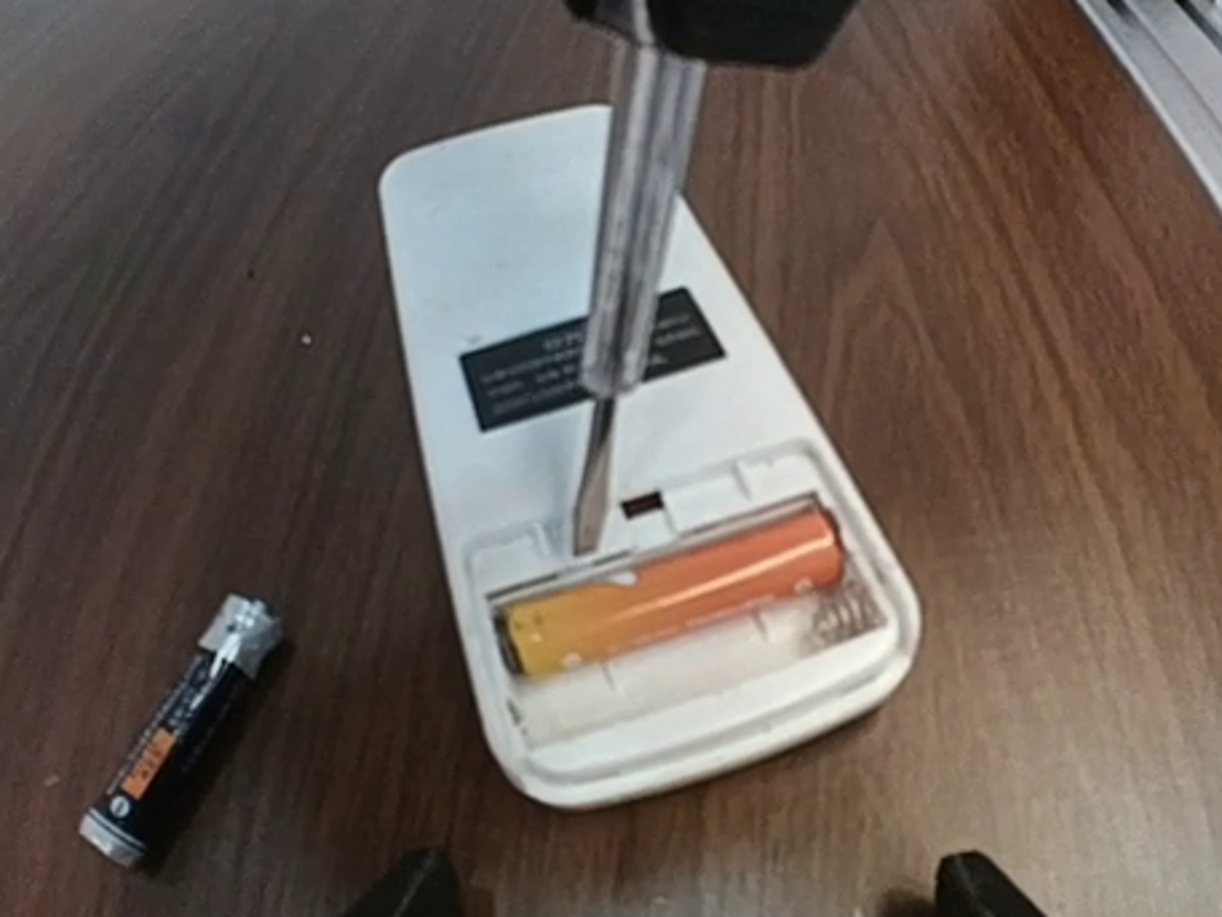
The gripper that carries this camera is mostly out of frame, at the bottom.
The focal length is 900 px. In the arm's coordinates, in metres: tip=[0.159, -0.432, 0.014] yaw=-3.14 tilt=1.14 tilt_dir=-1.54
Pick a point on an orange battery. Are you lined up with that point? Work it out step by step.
Orange battery: pixel (672, 594)
Going straight down, the gripper lands at: (697, 906)
Error right in the image ≈ -0.002 m
Error up in the image ≈ 0.035 m
Image right, in the arm's axes = (cos(yaw), sin(yaw)) = (cos(-3.14), sin(-3.14)) = (-1.000, -0.002)
Image up, in the arm's axes = (-sin(yaw), cos(yaw)) = (0.002, -1.000)
Move = error right * image right + error up * image up = -0.002 * (-1.000, -0.002) + 0.035 * (0.002, -1.000) = (0.002, -0.035) m
New position = tip + move = (0.159, -0.432) + (0.002, -0.035) = (0.161, -0.467) m
Distance to move = sqrt(0.002^2 + (-0.035)^2) = 0.035 m
Lined up (within 0.02 m)? 0.035 >= 0.02, so no
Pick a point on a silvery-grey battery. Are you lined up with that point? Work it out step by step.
Silvery-grey battery: pixel (137, 808)
Going straight down, the gripper lands at: (697, 906)
Error right in the image ≈ -0.073 m
Error up in the image ≈ 0.004 m
Image right, in the arm's axes = (cos(yaw), sin(yaw)) = (cos(-3.14), sin(-3.14)) = (-1.000, -0.002)
Image up, in the arm's axes = (-sin(yaw), cos(yaw)) = (0.002, -1.000)
Move = error right * image right + error up * image up = -0.073 * (-1.000, -0.002) + 0.004 * (0.002, -1.000) = (0.073, -0.004) m
New position = tip + move = (0.159, -0.432) + (0.073, -0.004) = (0.232, -0.436) m
Distance to move = sqrt(0.073^2 + (-0.004)^2) = 0.073 m
Lined up (within 0.02 m)? 0.073 >= 0.02, so no
